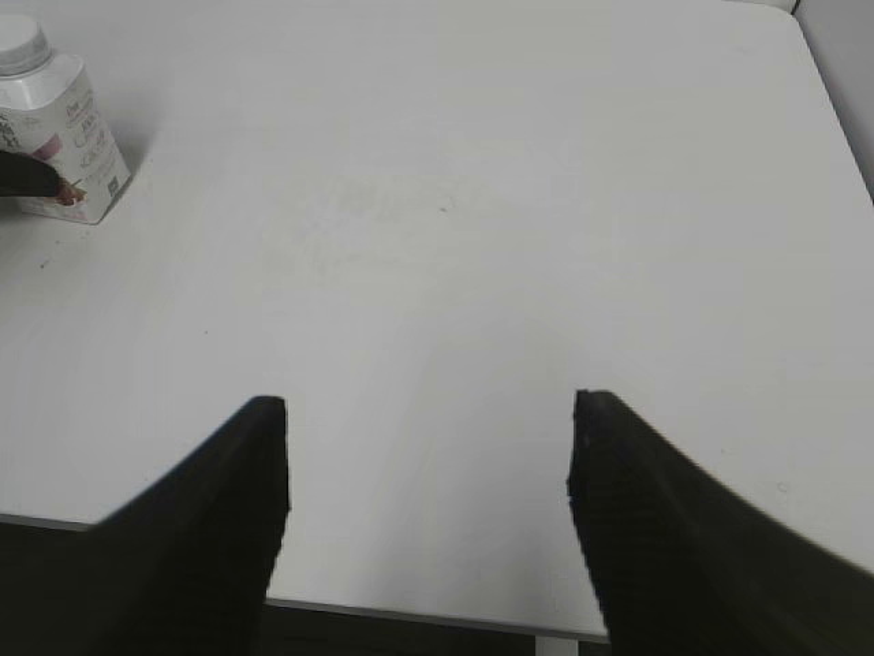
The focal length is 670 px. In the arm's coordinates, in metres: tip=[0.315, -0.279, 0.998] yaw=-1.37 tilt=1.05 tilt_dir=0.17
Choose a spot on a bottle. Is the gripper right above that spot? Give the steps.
Bottle: pixel (67, 137)
Going straight down, the gripper lands at: (401, 654)
Gap right in the picture ≈ -0.202 m
Gap up in the picture ≈ 0.269 m
Picture right, in the arm's axes = (cos(yaw), sin(yaw)) = (cos(-1.37), sin(-1.37)) = (0.199, -0.980)
Picture up, in the arm's axes = (-sin(yaw), cos(yaw)) = (0.980, 0.199)
Move = gap right * picture right + gap up * picture up = -0.202 * (0.199, -0.980) + 0.269 * (0.980, 0.199) = (0.223, 0.251) m
Goal = tip + move = (0.315, -0.279) + (0.223, 0.251) = (0.538, -0.028) m
Distance to move = sqrt(0.223^2 + 0.251^2) = 0.336 m
Lined up (within 0.02 m)? 0.336 >= 0.02, so no
